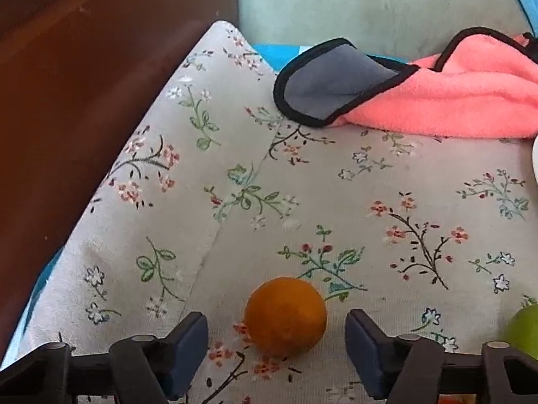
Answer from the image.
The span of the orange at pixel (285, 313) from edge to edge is 3.2 cm.
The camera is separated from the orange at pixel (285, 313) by 14.6 cm.
